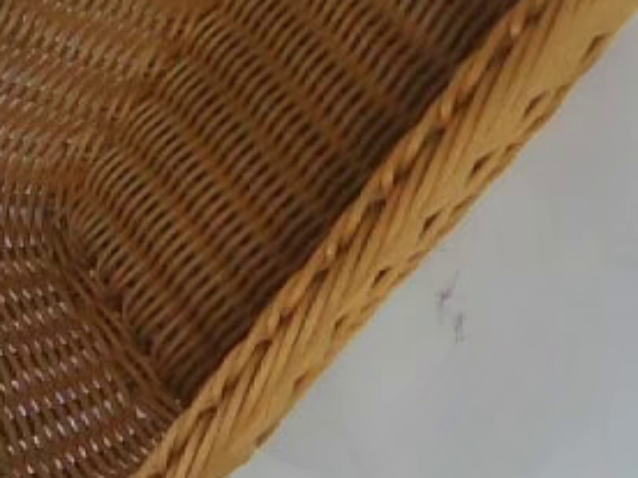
camera to the point at (x=551, y=446) longer than camera to the point at (x=61, y=35)? True or false? Answer: False.
What's the depth of the point at (x=253, y=370) in this frame? Answer: 30.5 cm.
What distance is the point at (x=292, y=202) from the camera at? Answer: 39.1 cm.
Determine whether the point at (x=535, y=178) is positioned at a distance of less than 19 cm from the camera. True or false? Answer: False.
What's the range from the camera to the point at (x=123, y=426)? Answer: 38.9 cm.
Looking at this photo, what's the depth of the point at (x=230, y=275)? Answer: 40.1 cm.
For the log: distance between the point at (x=253, y=370) and the point at (x=292, y=202)? Answer: 9.7 cm.
